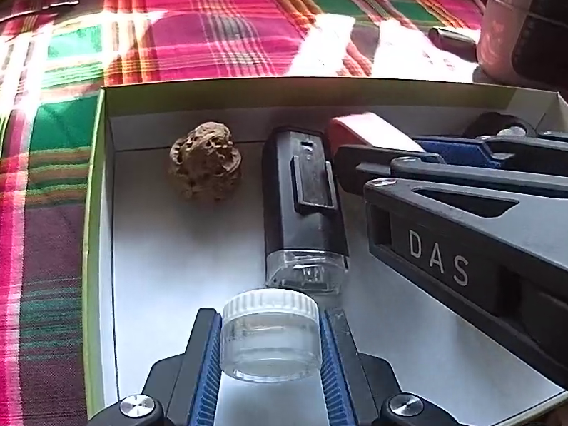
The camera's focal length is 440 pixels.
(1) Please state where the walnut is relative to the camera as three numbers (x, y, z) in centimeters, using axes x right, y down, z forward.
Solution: -2.2, -1.6, 15.1
